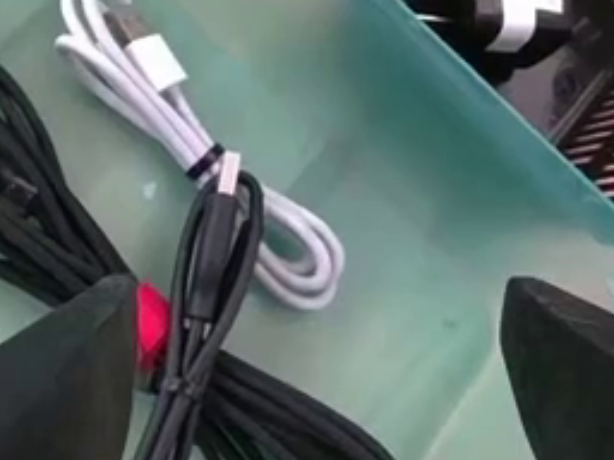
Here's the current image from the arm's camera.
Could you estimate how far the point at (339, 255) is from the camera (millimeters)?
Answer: 236mm
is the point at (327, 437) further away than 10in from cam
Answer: no
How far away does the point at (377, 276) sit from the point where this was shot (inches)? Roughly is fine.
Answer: 10in
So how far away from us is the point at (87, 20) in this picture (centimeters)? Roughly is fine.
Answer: 21cm
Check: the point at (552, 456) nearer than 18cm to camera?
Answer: yes
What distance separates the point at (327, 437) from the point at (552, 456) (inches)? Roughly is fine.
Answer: 5in
